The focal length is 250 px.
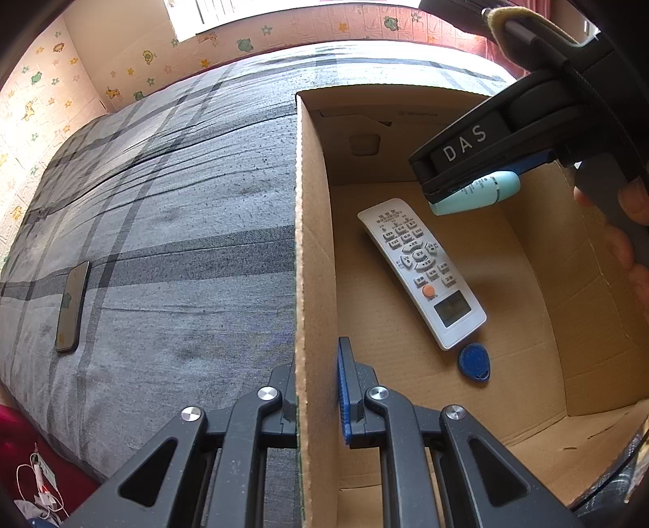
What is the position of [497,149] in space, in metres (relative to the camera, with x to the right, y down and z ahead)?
(0.064, -0.047, 0.063)

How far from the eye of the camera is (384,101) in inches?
6.80

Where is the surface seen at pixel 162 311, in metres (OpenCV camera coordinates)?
(-0.160, 0.031, 0.216)

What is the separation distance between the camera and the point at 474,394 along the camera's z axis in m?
0.148

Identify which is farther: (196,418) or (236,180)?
(236,180)

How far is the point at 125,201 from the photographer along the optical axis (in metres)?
0.324

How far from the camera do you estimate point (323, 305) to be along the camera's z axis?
9.9 centimetres

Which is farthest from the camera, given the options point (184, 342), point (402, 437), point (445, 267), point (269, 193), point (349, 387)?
point (269, 193)

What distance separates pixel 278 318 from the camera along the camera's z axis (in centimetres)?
19.8

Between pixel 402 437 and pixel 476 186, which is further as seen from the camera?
pixel 476 186

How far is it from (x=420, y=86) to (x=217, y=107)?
18.85 inches

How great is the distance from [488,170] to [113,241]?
43.5 centimetres

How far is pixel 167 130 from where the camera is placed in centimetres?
43.3

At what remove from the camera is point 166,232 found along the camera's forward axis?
0.269 metres

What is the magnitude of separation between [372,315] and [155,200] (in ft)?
1.142

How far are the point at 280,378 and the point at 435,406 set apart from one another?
0.418 ft

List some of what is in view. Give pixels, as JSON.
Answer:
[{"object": "phone", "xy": [72, 307]}]

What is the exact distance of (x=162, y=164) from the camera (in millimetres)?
358
